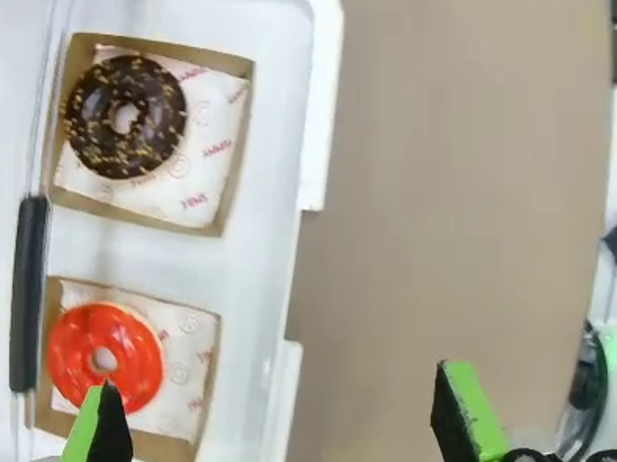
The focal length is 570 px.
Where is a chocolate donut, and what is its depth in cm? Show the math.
Pixel: (119, 82)
Edges: (70, 144), (181, 88)
Size in pixels = sqrt((181 - 70)^2 + (144 - 88)^2) = 124 px
Actual size: about 9.1 cm
Depth = focal length * actual size / size in pixels = 570 * 9.1 / 124 = 41.8 cm
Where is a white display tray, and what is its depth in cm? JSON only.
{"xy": [271, 14], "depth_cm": 41.4}
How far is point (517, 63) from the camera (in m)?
0.41
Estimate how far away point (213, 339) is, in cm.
42.4
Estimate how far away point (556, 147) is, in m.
0.41
